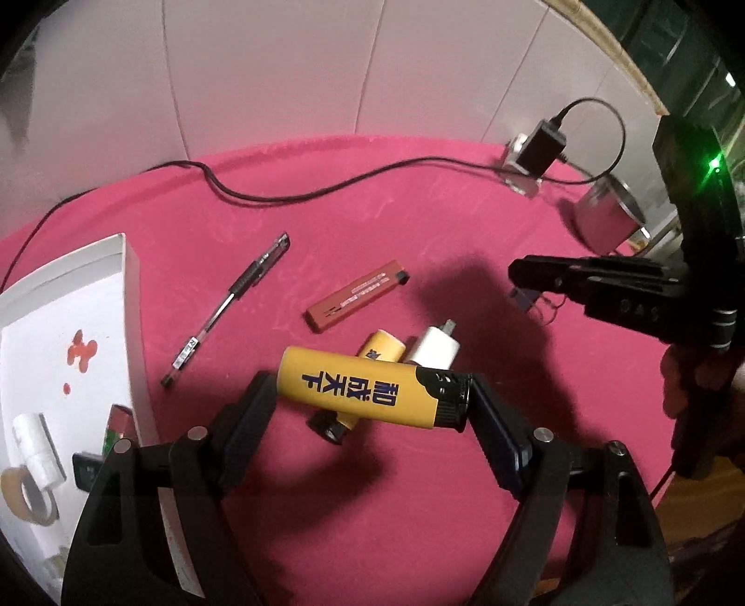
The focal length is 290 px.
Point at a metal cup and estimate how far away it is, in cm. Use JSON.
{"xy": [605, 216], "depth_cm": 25.8}
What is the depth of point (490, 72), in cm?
23.9
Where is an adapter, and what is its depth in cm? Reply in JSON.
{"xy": [542, 149], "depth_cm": 25.5}
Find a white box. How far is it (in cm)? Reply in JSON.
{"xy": [132, 289], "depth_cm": 15.8}
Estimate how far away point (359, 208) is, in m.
0.247
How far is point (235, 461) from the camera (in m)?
0.070
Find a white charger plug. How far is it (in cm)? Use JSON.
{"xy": [435, 351], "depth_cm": 17.8}
